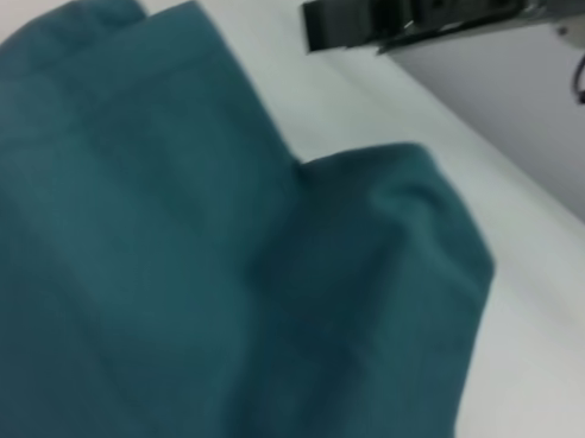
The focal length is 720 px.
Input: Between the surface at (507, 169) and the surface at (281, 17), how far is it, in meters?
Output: 0.248 meters
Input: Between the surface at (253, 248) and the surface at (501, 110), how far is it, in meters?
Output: 0.464 meters
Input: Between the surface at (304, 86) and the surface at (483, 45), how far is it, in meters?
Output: 0.256 meters
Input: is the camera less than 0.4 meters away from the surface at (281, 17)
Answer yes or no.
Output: No
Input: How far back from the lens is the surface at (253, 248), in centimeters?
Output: 32.3 centimeters
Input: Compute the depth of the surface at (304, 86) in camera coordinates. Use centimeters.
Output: 53.0 centimeters
